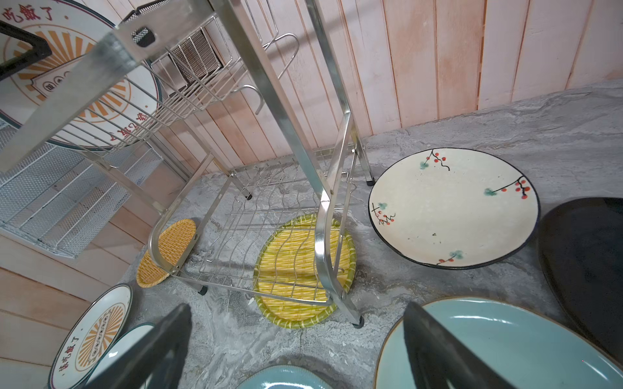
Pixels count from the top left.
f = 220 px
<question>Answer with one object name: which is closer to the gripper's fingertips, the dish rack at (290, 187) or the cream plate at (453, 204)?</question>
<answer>The cream plate.</answer>
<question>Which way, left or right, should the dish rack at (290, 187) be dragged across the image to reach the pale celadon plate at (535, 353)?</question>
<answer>Right.</answer>
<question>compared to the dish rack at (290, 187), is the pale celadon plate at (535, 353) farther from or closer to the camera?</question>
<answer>Closer.</answer>
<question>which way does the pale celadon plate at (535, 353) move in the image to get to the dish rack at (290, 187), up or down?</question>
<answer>Up.</answer>
